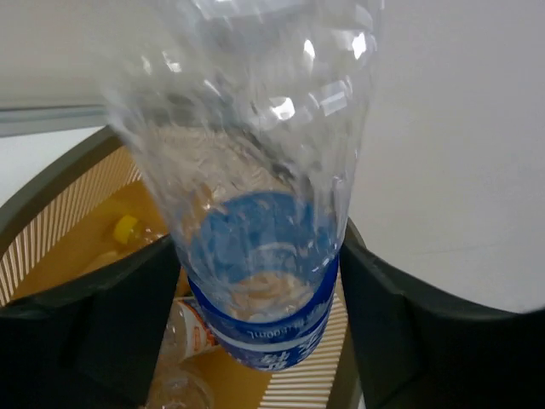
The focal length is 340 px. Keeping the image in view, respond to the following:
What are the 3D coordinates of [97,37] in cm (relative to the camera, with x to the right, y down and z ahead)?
(-23.6, -23.0, 44.6)

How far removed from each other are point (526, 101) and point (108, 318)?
1.713 feet

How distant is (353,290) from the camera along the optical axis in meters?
0.12

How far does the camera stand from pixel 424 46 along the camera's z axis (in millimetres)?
483

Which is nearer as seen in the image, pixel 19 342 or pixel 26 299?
pixel 19 342

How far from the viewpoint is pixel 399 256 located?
594 millimetres

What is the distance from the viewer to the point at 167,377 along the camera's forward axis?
27.8 centimetres

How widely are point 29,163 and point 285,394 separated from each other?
1.488 ft

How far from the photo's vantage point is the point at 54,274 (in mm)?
267

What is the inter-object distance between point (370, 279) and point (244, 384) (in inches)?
11.40

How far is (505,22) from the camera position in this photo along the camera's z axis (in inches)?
16.35

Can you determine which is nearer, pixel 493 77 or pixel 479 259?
pixel 493 77

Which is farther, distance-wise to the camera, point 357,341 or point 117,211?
point 117,211

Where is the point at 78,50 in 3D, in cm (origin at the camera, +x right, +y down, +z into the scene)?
(-26.5, -21.4, 45.2)

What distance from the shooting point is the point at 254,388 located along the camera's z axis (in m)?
0.32

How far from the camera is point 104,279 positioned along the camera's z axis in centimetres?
9.3

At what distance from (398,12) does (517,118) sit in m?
0.23
